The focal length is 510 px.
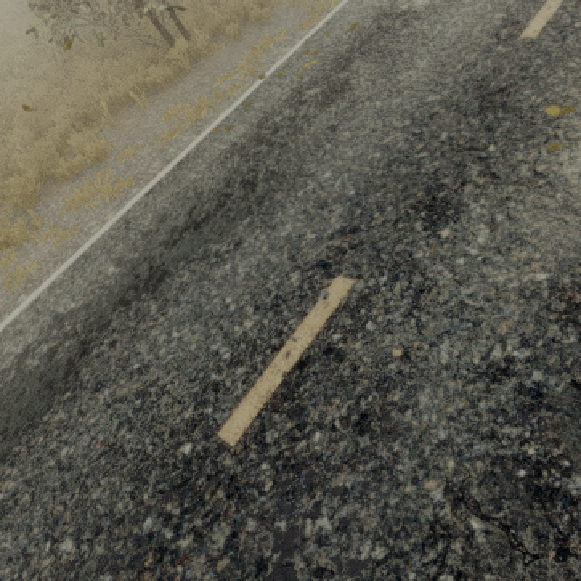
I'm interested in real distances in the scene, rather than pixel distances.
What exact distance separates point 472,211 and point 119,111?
7.63 meters

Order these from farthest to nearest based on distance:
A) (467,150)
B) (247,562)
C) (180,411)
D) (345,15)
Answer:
(345,15) > (467,150) > (180,411) > (247,562)

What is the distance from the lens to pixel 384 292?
3.87m

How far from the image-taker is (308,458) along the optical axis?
331cm

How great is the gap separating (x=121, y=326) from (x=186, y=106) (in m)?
4.77

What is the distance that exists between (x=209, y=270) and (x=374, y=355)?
195cm

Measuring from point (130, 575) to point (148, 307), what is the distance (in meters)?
2.25

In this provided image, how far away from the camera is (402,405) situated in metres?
3.29

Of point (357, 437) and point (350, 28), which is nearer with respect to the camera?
point (357, 437)

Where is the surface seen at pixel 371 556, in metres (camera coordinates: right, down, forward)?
(0.42, 1.36, 2.87)

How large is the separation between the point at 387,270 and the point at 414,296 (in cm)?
34

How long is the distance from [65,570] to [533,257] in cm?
372

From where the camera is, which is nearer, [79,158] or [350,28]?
[350,28]

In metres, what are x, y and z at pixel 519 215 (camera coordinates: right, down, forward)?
(1.70, -0.58, 3.83)

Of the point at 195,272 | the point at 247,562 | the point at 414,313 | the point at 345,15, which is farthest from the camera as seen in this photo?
the point at 345,15

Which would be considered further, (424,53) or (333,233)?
(424,53)

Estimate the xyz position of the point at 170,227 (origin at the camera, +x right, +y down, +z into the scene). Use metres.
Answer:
(-1.34, -0.73, 5.66)

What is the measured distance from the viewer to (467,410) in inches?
123

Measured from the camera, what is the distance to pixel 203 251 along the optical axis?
510 cm

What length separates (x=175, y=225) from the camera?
18.5ft

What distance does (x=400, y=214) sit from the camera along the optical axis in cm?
431

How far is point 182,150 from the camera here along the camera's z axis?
23.5 ft

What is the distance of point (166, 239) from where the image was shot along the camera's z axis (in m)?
5.53
